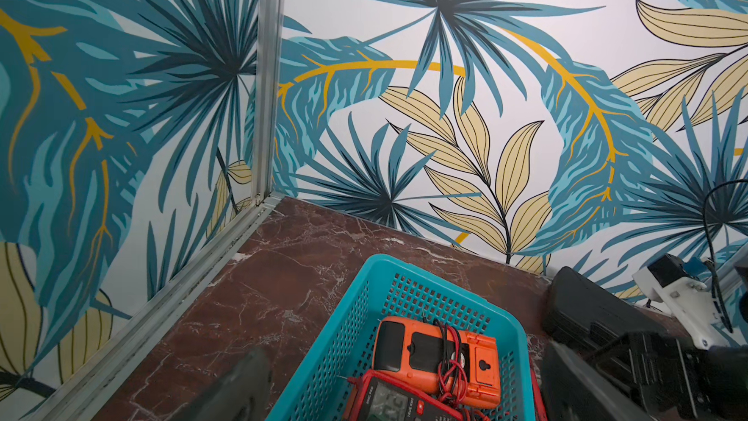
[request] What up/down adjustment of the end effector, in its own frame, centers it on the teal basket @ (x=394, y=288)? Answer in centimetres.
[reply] Down 25.4cm.
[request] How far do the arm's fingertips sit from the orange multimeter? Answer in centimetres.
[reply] 30.5cm.
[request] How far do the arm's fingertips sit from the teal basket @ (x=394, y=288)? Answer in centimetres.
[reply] 39.0cm.
